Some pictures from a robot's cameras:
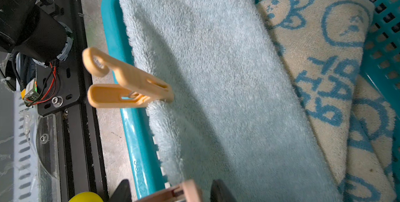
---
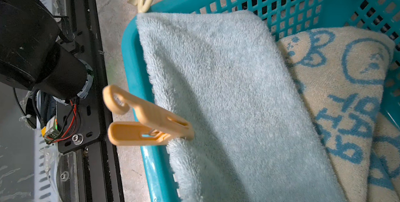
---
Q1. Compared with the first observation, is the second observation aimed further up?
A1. yes

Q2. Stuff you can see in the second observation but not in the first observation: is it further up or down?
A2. up

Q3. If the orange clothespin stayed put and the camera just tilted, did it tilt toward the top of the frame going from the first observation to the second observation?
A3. yes

